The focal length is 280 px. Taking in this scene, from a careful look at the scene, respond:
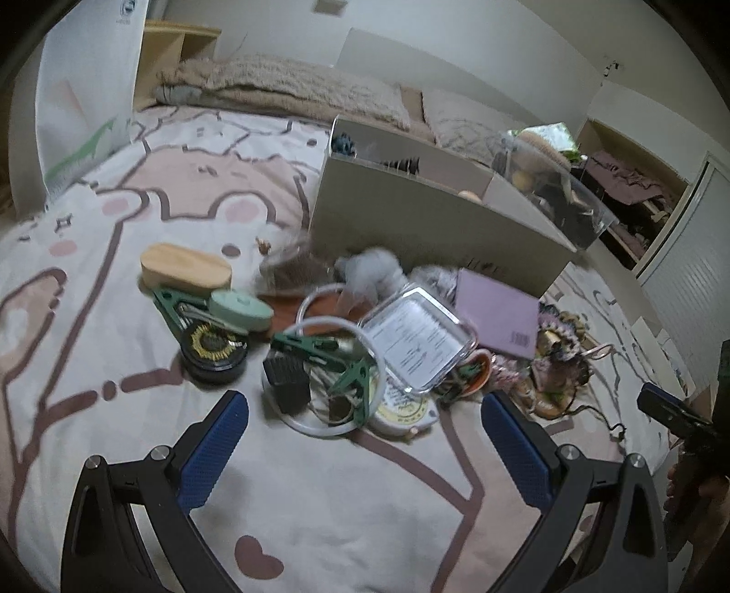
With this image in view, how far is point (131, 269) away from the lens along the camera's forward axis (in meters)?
0.188

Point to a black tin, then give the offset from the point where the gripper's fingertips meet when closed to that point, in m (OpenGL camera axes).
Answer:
[213, 361], offset (-0.094, 0.004, -0.028)

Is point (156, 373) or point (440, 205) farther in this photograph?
point (440, 205)

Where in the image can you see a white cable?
(320, 321)

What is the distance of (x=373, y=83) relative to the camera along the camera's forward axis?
2.601 feet

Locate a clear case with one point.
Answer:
(418, 340)

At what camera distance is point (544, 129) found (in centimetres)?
48.5

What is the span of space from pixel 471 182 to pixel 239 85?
0.721 metres

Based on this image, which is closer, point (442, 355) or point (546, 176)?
point (442, 355)

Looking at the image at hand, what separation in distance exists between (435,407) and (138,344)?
0.735 ft

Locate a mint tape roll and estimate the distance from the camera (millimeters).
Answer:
[240,310], 176 millimeters

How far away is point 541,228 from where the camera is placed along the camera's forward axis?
33.1 cm

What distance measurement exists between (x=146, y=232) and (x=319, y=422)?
0.262 m

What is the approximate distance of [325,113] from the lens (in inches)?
27.24

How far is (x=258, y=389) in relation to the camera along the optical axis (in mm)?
174

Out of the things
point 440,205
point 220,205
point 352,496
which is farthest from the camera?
point 220,205

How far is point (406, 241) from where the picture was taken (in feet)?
0.829

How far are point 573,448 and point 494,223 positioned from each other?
23.0 centimetres

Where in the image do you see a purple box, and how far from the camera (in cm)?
(497, 313), 24.0 cm

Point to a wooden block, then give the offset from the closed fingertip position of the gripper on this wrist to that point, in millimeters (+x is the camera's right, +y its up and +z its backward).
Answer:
(185, 268), offset (-140, 70, -59)

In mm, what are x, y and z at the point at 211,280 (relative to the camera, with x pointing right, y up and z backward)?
(-116, 25, -194)

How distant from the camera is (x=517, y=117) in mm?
1049

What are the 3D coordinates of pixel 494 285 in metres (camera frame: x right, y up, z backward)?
(0.127, 0.026, -0.247)
